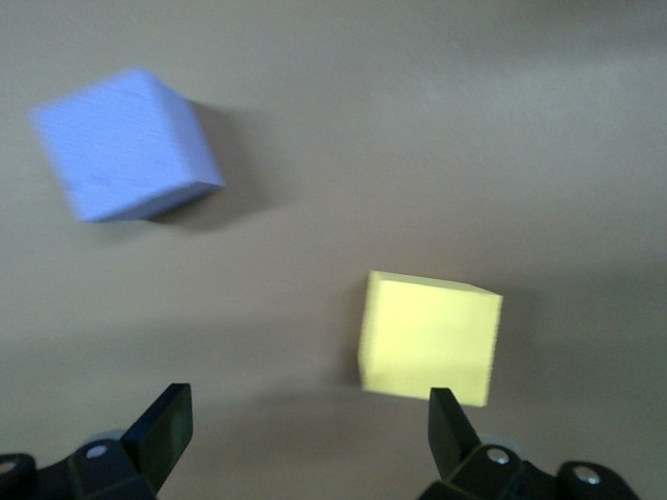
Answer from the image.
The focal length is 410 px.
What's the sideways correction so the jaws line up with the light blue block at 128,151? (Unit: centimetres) 9.1 left
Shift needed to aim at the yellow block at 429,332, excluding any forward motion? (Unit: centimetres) 5.6 right and 2.0 up
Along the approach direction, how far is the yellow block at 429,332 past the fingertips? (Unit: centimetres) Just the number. 3.8
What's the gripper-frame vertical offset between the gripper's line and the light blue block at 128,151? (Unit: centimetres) 10.9 up
